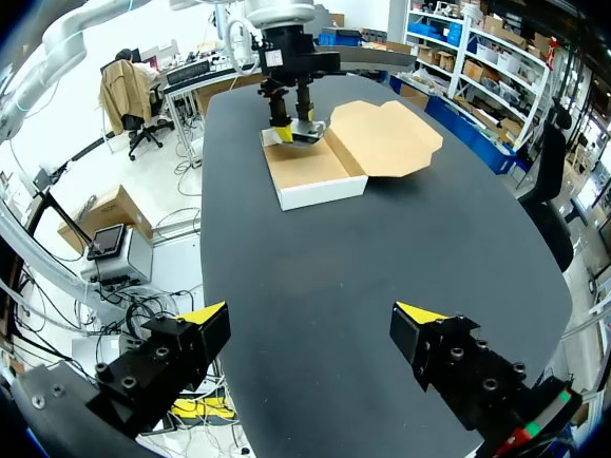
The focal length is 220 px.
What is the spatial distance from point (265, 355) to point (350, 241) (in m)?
0.191

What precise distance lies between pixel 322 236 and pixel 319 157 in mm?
190

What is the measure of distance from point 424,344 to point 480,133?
250.4 cm

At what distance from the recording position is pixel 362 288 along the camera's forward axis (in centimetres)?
26.9

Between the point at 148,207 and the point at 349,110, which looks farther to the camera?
the point at 148,207

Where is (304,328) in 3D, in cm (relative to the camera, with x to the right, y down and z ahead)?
(-0.2, 11.6, 24.1)

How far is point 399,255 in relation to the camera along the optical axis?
0.967 feet

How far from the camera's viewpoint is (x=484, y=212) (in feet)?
1.129

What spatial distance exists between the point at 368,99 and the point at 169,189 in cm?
154.3

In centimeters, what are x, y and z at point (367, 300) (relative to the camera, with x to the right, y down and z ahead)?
(7.7, 8.9, 25.9)

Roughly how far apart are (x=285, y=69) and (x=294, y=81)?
0.032 metres

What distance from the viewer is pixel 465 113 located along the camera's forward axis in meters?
1.766

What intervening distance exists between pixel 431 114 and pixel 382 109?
2.478 metres

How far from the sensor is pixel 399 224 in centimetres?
32.8

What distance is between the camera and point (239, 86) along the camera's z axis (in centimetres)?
132.4

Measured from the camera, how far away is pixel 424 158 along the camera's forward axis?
12.76 inches

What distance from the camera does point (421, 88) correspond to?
2.147m

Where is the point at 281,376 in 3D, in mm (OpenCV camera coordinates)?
(-28, 163, 207)

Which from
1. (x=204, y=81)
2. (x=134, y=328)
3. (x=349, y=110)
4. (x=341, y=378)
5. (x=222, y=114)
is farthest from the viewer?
(x=204, y=81)

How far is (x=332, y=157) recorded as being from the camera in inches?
16.84

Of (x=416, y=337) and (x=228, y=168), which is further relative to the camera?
(x=228, y=168)

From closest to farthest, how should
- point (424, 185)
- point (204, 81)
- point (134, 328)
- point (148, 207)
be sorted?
point (424, 185), point (134, 328), point (204, 81), point (148, 207)

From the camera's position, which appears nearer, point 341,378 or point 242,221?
point 341,378
